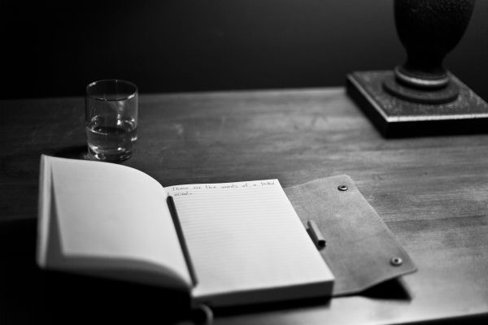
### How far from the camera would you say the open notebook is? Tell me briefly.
About 879 mm from the camera.

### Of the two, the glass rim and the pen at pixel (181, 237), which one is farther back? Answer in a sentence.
The farther one is the glass rim.

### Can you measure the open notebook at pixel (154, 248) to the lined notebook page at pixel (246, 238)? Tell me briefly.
Straight line: 114 mm.

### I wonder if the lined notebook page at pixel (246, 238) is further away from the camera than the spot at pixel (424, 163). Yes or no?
No.

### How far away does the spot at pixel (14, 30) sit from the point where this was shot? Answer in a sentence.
Its depth is about 1315 mm.

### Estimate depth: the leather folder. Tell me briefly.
About 994 mm from the camera.

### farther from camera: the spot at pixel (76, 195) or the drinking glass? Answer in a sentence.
The drinking glass is the farther one.

